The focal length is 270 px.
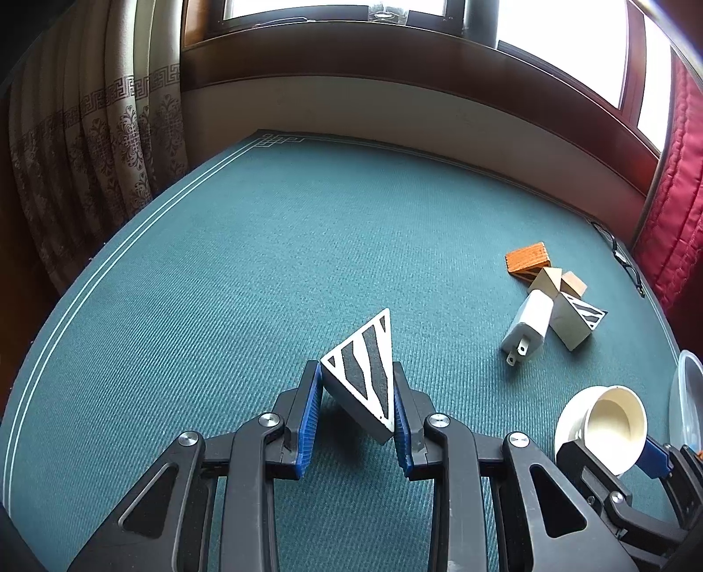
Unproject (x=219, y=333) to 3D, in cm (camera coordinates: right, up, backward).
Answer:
(-7.8, -2.1, -14.6)

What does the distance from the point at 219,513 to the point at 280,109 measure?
1.789ft

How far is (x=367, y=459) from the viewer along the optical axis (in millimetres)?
109

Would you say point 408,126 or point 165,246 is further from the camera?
point 408,126

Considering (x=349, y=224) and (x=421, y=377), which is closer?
(x=421, y=377)

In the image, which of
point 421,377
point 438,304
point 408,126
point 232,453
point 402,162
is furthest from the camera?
point 408,126

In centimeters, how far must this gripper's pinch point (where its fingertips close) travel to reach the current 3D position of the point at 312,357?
2.4

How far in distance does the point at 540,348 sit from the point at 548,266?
0.253 ft

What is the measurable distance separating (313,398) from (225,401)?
0.06 m

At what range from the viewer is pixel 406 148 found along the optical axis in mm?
404

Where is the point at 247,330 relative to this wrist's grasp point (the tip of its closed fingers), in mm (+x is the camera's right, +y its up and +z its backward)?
(-60, 16, -19)

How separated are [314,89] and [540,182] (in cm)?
44.8

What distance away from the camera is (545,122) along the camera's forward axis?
0.31 meters

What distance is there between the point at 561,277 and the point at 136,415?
1.025ft

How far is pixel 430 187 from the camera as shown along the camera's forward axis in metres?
0.31

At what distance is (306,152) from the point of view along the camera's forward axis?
35.1 cm

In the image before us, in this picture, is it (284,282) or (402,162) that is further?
(402,162)

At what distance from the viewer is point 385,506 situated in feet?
0.31

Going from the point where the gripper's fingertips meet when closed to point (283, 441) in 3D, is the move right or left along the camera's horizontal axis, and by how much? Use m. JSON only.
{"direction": "left", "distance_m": 0.020}

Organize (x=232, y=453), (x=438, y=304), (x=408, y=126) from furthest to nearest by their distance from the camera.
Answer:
(x=408, y=126), (x=438, y=304), (x=232, y=453)

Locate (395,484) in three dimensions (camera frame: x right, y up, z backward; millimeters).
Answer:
(20, -85, -101)

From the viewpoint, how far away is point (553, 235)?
0.28 metres

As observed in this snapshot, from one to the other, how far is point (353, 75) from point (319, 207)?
0.30 m

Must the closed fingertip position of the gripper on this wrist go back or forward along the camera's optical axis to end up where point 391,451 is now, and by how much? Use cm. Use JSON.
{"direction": "back", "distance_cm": 1.8}

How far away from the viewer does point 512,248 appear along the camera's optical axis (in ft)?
0.79

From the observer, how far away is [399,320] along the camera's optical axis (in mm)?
166

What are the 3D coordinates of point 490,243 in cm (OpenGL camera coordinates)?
(13.6, 5.4, -23.8)
